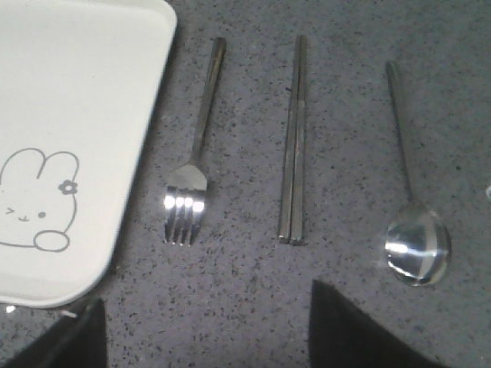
Distance from the claw tips to the silver utensil handle at (219,45) is estimated at twenty-nine centimetres.
Relative to the gripper, the white plate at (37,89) is on the left.
In the gripper's camera frame, the direction toward the white plate is up.
